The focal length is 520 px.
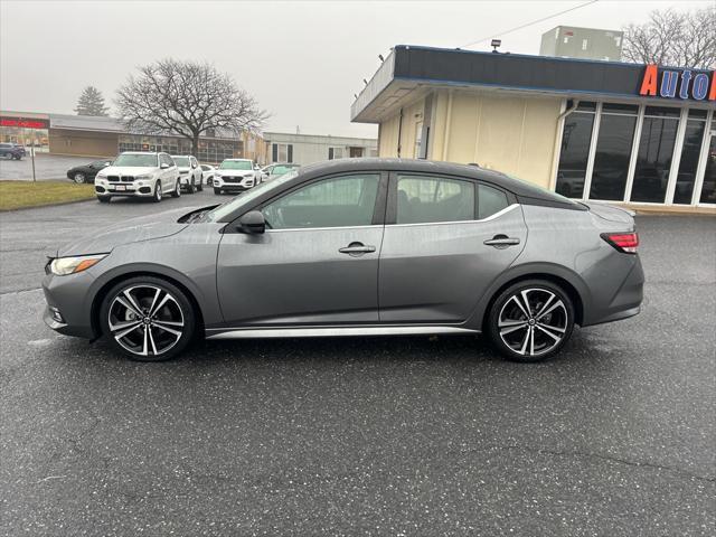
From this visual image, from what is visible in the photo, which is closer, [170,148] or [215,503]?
[215,503]

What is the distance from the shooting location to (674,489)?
8.52 feet

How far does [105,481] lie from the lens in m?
2.55

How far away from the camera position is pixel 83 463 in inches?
106

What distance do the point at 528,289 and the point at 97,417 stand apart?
10.2 feet

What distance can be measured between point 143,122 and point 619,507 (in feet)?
164

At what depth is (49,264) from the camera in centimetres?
397

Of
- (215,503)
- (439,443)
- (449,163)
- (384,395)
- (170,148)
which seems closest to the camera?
(215,503)

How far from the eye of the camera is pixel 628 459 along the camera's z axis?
9.39ft

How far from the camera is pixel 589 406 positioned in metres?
3.45

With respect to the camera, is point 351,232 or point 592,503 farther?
point 351,232

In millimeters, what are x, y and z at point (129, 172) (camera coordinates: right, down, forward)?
(-7419, -3102, 16812)

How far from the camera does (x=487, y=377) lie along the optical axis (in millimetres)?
3830

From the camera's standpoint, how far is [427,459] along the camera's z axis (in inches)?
110

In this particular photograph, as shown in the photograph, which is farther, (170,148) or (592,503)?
(170,148)

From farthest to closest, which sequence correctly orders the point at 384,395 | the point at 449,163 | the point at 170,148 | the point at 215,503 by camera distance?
1. the point at 170,148
2. the point at 449,163
3. the point at 384,395
4. the point at 215,503

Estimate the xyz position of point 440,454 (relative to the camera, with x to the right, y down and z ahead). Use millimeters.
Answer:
(452, 1023, 2848)

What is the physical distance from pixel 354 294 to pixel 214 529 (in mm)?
1943

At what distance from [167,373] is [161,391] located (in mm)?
280

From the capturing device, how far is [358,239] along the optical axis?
382 cm

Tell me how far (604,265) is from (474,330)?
113 centimetres

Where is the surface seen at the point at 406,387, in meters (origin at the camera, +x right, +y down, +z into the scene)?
(0.34, 0.83, 3.63)

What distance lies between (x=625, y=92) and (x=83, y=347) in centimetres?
1495
